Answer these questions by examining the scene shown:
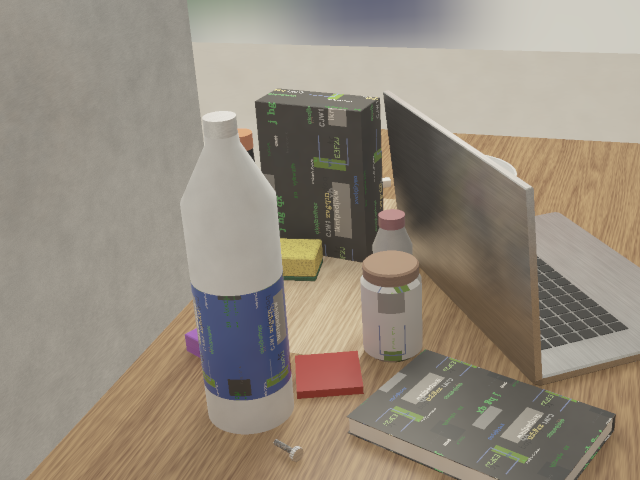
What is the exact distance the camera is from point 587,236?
123.2 cm

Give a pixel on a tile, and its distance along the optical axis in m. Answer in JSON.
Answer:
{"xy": [328, 375], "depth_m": 0.979}

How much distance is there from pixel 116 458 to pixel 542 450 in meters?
0.398

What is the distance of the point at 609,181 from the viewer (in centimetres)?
142.7

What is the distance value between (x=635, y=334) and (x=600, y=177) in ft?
1.593

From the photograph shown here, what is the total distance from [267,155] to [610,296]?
1.531 ft

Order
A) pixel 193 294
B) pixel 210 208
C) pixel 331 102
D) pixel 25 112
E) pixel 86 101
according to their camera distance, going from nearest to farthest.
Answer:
pixel 210 208 < pixel 193 294 < pixel 331 102 < pixel 25 112 < pixel 86 101

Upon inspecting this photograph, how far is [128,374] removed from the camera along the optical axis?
102.0 cm

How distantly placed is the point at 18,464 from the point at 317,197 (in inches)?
24.17

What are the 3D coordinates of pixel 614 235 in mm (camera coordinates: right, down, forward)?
(398, -6, 1258)

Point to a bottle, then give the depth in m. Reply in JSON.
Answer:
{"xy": [237, 284], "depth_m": 0.840}

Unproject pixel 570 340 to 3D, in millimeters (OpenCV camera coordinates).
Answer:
(271, 109, 1005)

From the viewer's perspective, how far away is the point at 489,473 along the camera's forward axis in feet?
2.654

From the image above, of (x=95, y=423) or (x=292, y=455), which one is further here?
(x=95, y=423)

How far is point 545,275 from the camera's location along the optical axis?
1142 mm

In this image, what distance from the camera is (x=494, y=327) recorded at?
1.014 m

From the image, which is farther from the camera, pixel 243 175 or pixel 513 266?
pixel 513 266

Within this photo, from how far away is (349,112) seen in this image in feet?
3.749

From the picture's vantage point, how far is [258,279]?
846 millimetres
